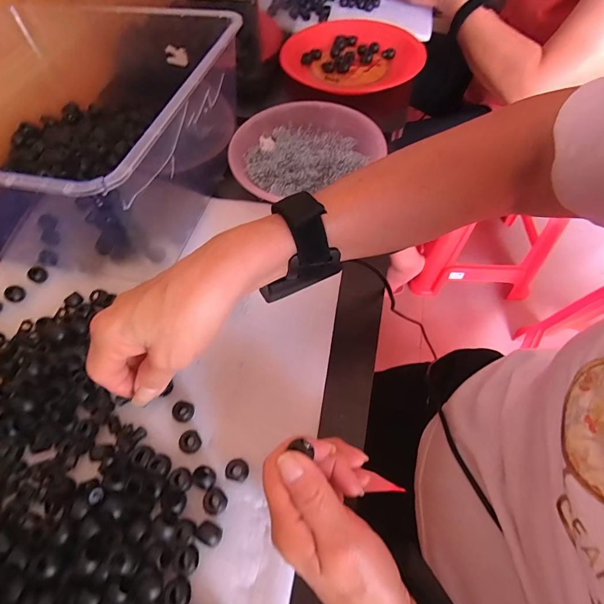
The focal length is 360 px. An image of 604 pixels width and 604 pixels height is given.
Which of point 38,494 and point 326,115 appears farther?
point 326,115

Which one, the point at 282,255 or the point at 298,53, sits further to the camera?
the point at 298,53

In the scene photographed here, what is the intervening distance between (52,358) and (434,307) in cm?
118.1

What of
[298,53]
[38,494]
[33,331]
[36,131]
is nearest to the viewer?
[38,494]

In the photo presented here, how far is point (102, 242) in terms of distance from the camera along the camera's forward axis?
0.386 meters

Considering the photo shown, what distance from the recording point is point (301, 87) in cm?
54.3

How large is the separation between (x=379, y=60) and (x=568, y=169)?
1.698 feet

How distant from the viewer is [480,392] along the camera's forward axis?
375 mm

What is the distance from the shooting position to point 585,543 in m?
0.181

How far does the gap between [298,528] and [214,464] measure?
0.342ft

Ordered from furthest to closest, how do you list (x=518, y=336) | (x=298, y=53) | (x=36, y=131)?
(x=518, y=336) > (x=298, y=53) > (x=36, y=131)

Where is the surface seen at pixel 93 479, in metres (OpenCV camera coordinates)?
(-0.160, 0.136, 0.284)

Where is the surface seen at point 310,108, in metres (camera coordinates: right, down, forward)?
(0.013, -0.272, 0.493)

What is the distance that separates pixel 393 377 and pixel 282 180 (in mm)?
361

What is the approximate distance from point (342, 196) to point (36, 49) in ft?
1.630

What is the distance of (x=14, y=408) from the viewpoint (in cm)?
29.3

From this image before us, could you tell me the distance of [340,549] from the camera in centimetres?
20.3

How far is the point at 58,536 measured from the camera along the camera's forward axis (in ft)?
0.832

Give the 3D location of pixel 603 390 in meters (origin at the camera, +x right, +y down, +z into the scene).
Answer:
(0.170, 0.049, 0.202)

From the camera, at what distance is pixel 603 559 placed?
0.568ft

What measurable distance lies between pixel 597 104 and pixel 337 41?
1.867 feet

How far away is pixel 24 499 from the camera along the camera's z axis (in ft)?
0.903

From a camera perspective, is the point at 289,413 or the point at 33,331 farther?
the point at 33,331
